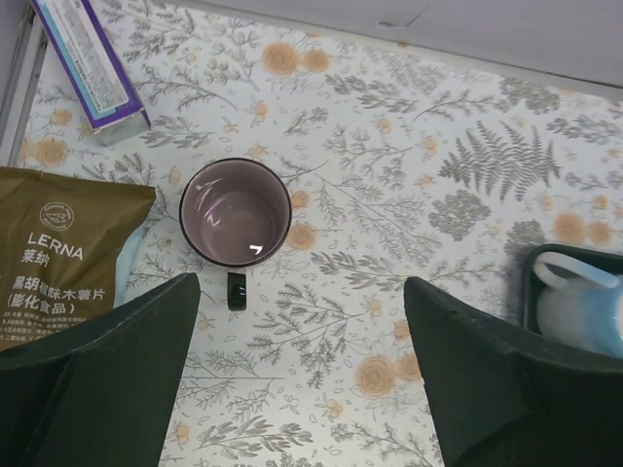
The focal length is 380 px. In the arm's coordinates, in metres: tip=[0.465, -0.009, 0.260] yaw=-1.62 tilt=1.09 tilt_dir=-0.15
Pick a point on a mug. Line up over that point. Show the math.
Mug: at (235, 204)
Where the gripper would land: (261, 302)
Gap right in the picture ≈ -0.030 m
Gap up in the picture ≈ 0.098 m
Picture right, in the arm's axes = (cos(yaw), sin(yaw)) = (cos(-1.62), sin(-1.62)) = (-0.049, -0.999)
Picture up, in the arm's axes = (-sin(yaw), cos(yaw)) = (0.999, -0.049)
Move = gap right · picture right + gap up · picture up = -0.030 · (-0.049, -0.999) + 0.098 · (0.999, -0.049) = (0.099, 0.025) m
New position = tip + move = (0.465, -0.009) + (0.099, 0.025) = (0.564, 0.016) m
Distance to move = √(0.099² + 0.025²) = 0.102 m
Already lined up (within 0.02 m)? 0.102 ≥ 0.02, so no
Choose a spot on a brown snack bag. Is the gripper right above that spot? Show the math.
Brown snack bag: at (65, 228)
Where the gripper would land: (261, 302)
Gap right in the picture ≈ -0.171 m
Gap up in the picture ≈ 0.060 m
Picture right, in the arm's axes = (cos(yaw), sin(yaw)) = (cos(-1.62), sin(-1.62)) = (-0.049, -0.999)
Picture up, in the arm's axes = (-sin(yaw), cos(yaw)) = (0.999, -0.049)
Move = gap right · picture right + gap up · picture up = -0.171 · (-0.049, -0.999) + 0.060 · (0.999, -0.049) = (0.068, 0.168) m
New position = tip + move = (0.465, -0.009) + (0.068, 0.168) = (0.533, 0.159) m
Distance to move = √(0.068² + 0.168²) = 0.181 m
Lined up (within 0.02 m)? 0.181 ≥ 0.02, so no
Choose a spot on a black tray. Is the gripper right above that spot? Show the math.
Black tray: at (608, 262)
Where the gripper would land: (261, 302)
Gap right in the picture ≈ 0.387 m
Gap up in the picture ≈ 0.045 m
Picture right, in the arm's axes = (cos(yaw), sin(yaw)) = (cos(-1.62), sin(-1.62)) = (-0.049, -0.999)
Picture up, in the arm's axes = (-sin(yaw), cos(yaw)) = (0.999, -0.049)
Move = gap right · picture right + gap up · picture up = 0.387 · (-0.049, -0.999) + 0.045 · (0.999, -0.049) = (0.026, -0.389) m
New position = tip + move = (0.465, -0.009) + (0.026, -0.389) = (0.491, -0.398) m
Distance to move = √(0.026² + (-0.389)²) = 0.390 m
Lined up (within 0.02 m)? 0.390 ≥ 0.02, so no
